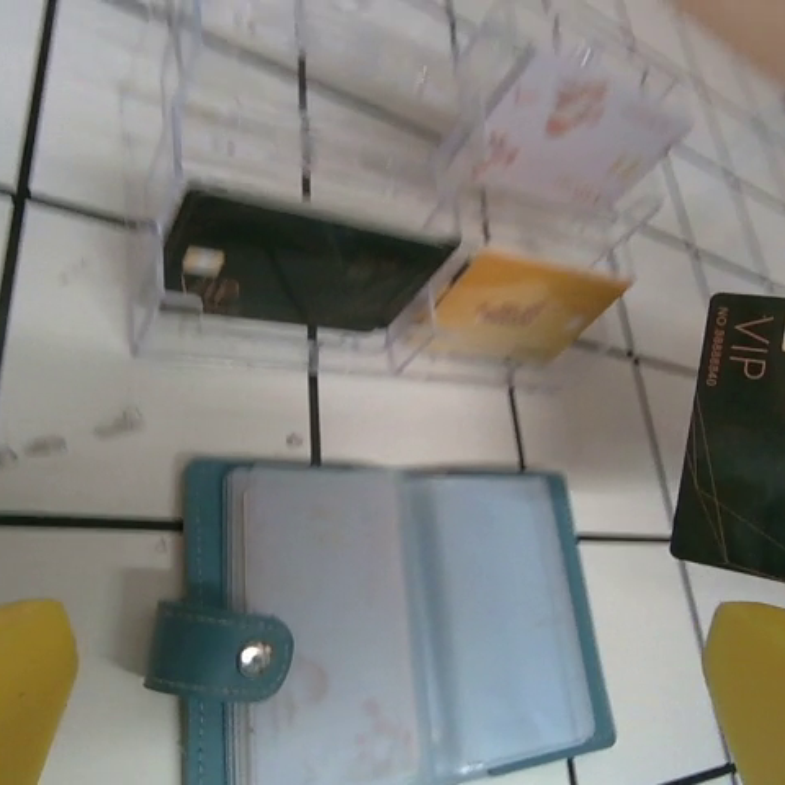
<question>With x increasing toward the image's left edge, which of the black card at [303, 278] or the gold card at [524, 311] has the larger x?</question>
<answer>the black card</answer>
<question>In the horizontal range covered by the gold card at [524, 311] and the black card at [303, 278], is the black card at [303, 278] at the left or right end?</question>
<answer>left</answer>
